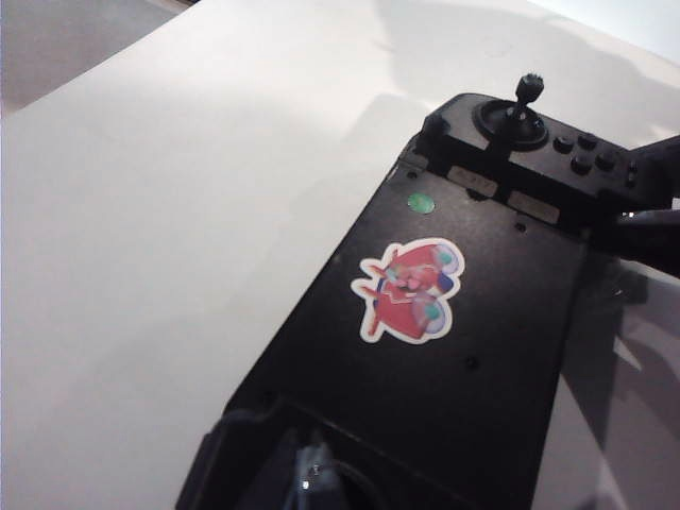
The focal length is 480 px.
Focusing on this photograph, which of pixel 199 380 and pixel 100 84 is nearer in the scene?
pixel 199 380

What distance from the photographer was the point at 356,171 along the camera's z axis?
231 mm

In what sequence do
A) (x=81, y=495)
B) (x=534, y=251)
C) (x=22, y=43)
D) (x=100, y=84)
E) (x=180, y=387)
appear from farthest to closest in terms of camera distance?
(x=22, y=43) → (x=100, y=84) → (x=534, y=251) → (x=180, y=387) → (x=81, y=495)

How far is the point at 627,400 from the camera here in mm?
182

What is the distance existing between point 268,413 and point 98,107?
177 millimetres

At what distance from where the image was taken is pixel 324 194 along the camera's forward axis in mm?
217

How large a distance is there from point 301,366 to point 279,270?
0.06 m

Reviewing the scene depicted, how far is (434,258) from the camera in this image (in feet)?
0.55

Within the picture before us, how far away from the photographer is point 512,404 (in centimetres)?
13.8

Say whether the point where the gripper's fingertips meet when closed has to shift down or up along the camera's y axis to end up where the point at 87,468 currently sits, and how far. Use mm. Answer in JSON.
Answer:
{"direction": "down", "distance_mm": 21}

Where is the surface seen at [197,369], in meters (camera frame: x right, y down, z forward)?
(-0.049, 0.037, 0.157)

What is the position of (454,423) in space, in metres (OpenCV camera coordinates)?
(0.028, 0.045, 0.129)

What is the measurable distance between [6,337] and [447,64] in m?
0.28

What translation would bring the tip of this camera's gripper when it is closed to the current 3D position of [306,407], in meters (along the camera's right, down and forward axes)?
(-0.002, 0.001, 0.028)

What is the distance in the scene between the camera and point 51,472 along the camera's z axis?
13.1 centimetres

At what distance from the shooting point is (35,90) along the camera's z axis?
122.5 cm

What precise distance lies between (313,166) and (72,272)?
0.360 ft

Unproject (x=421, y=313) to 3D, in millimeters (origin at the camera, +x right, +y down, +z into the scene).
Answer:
(23, 18, 151)

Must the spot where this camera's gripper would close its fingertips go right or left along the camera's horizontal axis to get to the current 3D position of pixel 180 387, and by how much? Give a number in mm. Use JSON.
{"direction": "left", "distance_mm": 44}

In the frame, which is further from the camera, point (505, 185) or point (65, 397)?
point (505, 185)

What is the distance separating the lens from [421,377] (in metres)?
0.14

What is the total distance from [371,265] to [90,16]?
169.3cm

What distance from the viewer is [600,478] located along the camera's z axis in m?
0.16

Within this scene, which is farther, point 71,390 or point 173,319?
point 173,319

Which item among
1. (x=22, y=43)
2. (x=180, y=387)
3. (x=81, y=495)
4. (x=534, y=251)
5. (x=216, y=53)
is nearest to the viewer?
(x=81, y=495)

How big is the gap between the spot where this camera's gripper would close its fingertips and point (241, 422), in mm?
22

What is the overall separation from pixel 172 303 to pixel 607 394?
0.534 ft
